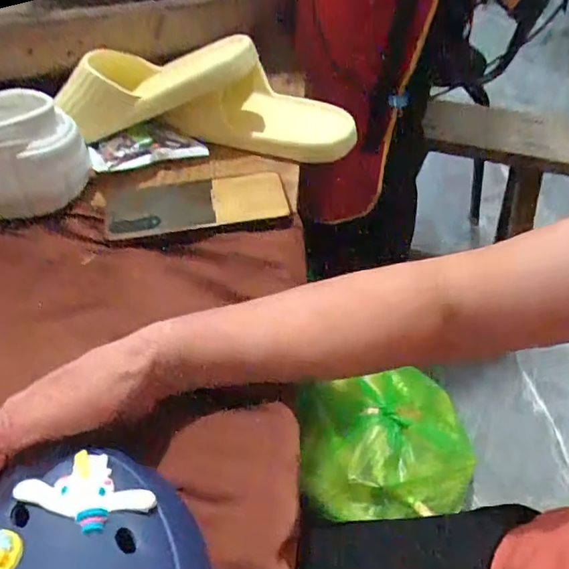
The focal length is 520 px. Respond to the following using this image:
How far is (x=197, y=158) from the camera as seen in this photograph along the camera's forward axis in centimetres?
53.2

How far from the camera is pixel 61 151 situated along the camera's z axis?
45.2cm

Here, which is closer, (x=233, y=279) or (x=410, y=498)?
(x=233, y=279)

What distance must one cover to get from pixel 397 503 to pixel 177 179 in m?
0.58

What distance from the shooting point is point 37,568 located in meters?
0.23

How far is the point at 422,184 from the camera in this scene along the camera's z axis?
1239mm

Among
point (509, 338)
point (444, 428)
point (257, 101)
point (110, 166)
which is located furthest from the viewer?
point (444, 428)

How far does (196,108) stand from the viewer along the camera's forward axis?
547 mm

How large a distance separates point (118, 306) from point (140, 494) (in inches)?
7.48

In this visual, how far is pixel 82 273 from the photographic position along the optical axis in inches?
16.81

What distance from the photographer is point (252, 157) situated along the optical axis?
533mm

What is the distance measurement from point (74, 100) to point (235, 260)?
10.35 inches

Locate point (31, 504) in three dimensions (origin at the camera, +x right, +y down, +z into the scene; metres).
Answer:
(-0.121, 0.105, 0.249)

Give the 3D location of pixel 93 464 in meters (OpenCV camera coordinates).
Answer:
(-0.097, 0.091, 0.264)

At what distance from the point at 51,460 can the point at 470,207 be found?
1.32 metres

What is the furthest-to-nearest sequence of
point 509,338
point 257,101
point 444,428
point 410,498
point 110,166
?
point 444,428
point 410,498
point 257,101
point 110,166
point 509,338

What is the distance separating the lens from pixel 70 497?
24.9 cm

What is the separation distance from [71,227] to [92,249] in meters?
0.04

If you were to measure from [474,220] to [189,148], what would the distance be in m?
1.10

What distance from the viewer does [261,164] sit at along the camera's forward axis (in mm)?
524

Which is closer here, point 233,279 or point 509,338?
point 509,338

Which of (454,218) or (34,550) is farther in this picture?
(454,218)

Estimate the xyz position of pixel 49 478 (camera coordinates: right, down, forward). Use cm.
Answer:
(-11.8, 9.7, 26.2)
